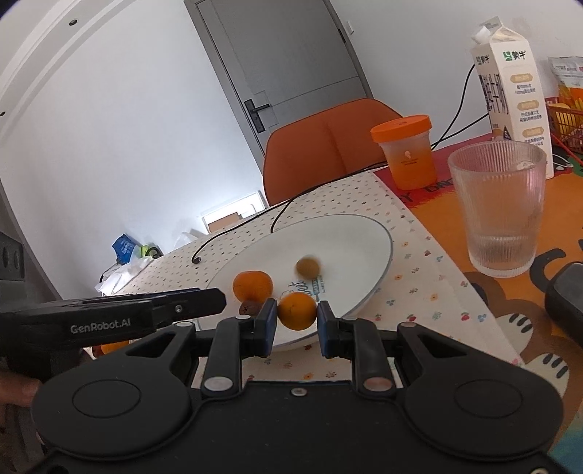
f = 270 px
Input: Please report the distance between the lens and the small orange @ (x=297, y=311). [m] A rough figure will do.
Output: Approx. 0.13 m.
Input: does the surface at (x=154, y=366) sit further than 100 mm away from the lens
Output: No.
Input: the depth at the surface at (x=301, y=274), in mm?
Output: Approx. 302 mm.
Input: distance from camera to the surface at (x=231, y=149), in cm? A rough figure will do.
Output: Approx. 172 cm.
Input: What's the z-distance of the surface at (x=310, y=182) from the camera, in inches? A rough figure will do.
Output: Approx. 31 in.
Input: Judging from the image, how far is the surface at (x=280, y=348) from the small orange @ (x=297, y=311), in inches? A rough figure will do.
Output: Approx. 3 in.
